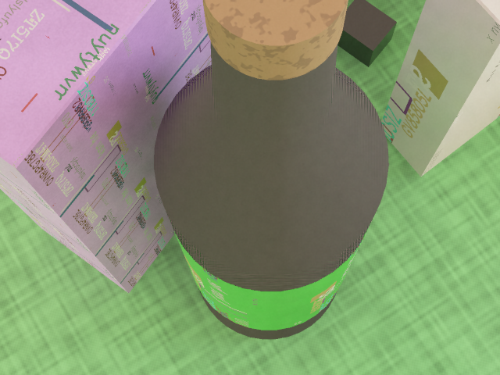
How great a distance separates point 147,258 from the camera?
0.449 metres

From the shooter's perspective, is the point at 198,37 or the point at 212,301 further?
the point at 212,301

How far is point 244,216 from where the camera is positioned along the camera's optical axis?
0.255 meters

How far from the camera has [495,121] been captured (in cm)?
48.5

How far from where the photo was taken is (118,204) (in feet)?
1.159

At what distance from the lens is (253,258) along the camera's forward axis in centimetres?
27.0

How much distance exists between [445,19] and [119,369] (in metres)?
0.239

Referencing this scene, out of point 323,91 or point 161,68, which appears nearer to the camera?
point 323,91

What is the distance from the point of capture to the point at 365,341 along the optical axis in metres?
0.453

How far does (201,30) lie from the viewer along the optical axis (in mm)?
316

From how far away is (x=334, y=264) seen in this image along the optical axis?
0.296 meters

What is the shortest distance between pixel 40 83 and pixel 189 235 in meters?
0.065

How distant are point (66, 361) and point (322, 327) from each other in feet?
0.433

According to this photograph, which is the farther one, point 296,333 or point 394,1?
point 394,1

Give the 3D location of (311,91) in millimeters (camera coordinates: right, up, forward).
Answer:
(14, 22, 201)

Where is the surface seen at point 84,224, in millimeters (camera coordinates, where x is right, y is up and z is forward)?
(-62, -14, 332)

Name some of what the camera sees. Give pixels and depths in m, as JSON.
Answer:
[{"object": "block", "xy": [366, 31], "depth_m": 0.477}]

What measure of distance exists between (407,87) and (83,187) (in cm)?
17.6
